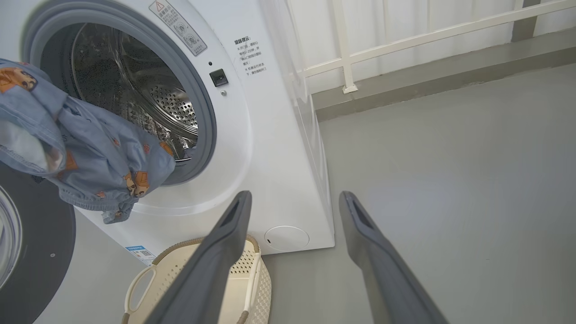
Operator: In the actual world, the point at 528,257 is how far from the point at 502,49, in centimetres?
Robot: 115.5cm
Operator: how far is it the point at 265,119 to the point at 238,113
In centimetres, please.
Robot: 4.9cm
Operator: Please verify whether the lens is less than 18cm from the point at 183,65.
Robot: no
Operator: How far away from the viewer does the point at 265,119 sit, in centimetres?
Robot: 34.7cm
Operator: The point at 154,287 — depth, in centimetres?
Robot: 49.2cm
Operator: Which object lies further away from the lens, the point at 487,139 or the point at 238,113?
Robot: the point at 487,139
